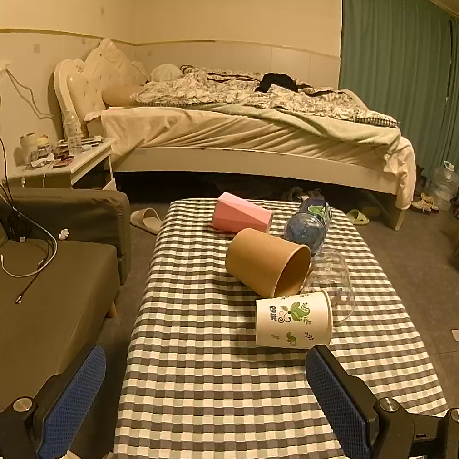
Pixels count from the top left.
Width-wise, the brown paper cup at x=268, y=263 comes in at 7.6 cm.
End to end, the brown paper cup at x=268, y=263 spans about 11.2 cm.
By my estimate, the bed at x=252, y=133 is 130.7 cm from the camera.
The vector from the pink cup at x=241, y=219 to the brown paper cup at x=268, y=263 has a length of 15.9 cm.
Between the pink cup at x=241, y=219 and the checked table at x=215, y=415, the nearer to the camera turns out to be the checked table.
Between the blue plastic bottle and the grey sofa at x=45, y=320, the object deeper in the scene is the grey sofa.
